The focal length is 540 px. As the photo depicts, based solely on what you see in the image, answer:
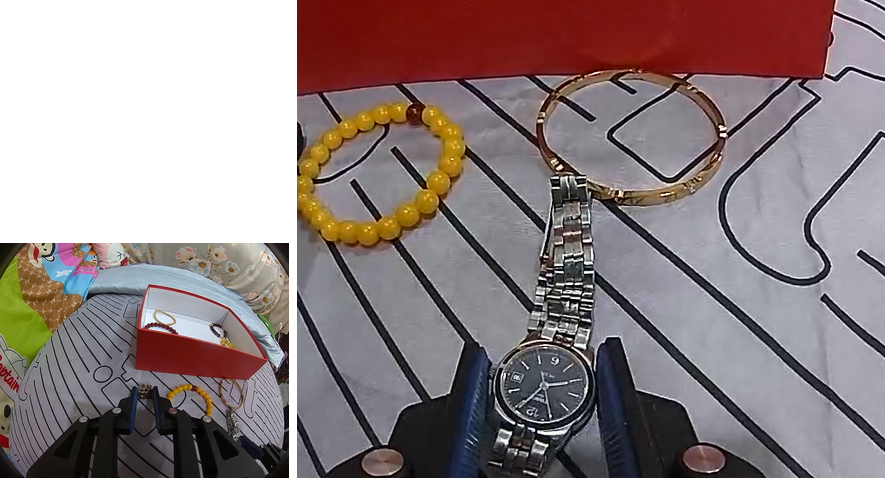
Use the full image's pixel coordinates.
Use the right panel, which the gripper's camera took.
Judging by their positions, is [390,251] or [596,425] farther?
[390,251]

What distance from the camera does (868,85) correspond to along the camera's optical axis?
0.555 feet

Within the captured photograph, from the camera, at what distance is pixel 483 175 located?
0.17 metres

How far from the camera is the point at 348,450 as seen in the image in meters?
0.13

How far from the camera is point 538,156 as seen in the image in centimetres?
17.1

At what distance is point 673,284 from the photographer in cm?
14.1

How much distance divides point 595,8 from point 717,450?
137mm

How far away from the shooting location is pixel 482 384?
10.5 centimetres

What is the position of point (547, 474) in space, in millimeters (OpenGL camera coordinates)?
(-9, -55, -118)

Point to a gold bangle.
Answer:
[633, 139]

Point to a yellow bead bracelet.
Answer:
[380,174]

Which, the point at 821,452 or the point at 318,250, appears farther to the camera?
the point at 318,250

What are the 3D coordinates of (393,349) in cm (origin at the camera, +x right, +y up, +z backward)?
(-5.4, -3.1, -14.1)

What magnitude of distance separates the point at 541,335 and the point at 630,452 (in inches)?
1.99

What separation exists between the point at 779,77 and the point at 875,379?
0.11m

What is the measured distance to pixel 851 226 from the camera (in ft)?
0.46

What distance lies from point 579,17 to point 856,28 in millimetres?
112

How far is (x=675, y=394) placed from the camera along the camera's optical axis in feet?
0.41

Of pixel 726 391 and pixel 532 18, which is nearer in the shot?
pixel 726 391

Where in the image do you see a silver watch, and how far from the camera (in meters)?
(545,396), 0.114 meters
